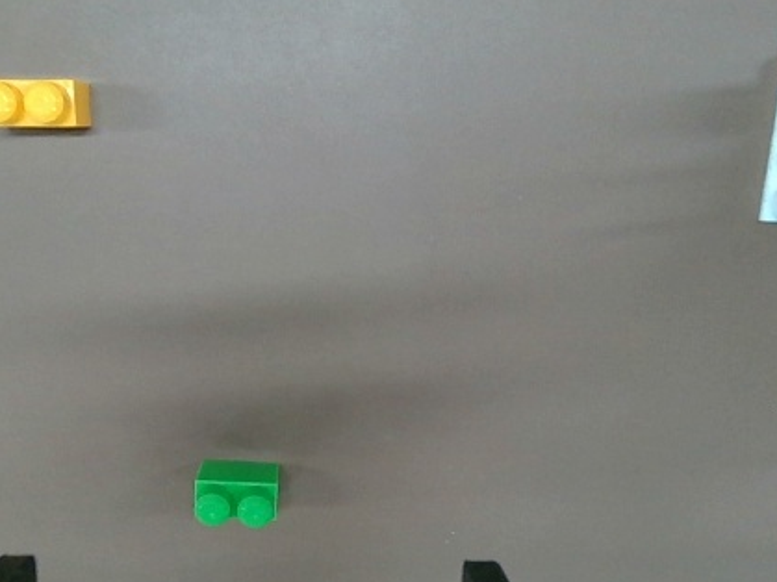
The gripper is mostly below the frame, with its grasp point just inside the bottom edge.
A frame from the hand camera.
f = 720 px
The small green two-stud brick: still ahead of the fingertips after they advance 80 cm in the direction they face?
no

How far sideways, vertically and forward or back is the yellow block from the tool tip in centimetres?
18.1 cm left, then 16.7 cm up, then 31.8 cm forward

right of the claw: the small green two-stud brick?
no

